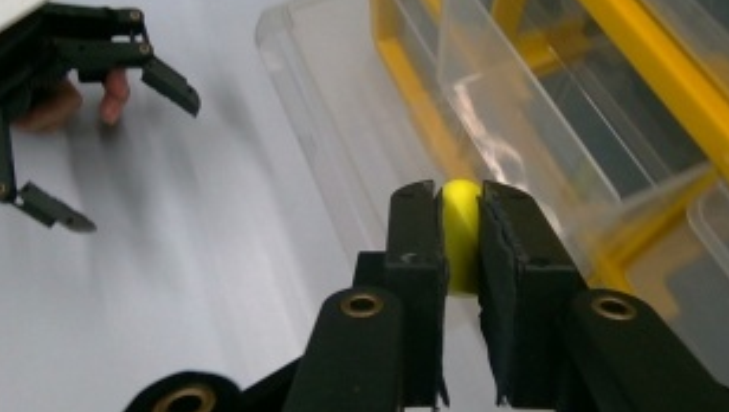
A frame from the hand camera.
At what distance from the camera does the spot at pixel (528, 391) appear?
about 7.5 centimeters
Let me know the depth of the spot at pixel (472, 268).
about 9.2 centimeters
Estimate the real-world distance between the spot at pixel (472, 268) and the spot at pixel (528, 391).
about 2.4 centimeters
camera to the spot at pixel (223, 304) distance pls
about 34.1 centimeters
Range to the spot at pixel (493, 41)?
about 18.2 centimeters
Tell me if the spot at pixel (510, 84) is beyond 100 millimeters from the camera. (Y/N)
Y
